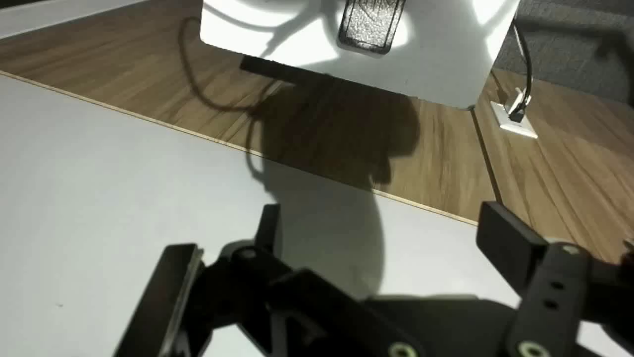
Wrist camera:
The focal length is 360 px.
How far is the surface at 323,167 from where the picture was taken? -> It's 0.553 metres away.
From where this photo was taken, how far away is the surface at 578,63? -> The depth is 1.175 metres.
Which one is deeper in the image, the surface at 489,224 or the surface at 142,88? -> The surface at 142,88, by depth.
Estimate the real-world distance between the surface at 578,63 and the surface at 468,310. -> They're about 1.408 metres apart.
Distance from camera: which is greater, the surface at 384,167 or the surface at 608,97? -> I think the surface at 608,97.
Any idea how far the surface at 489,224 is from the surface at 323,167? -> approx 0.408 metres
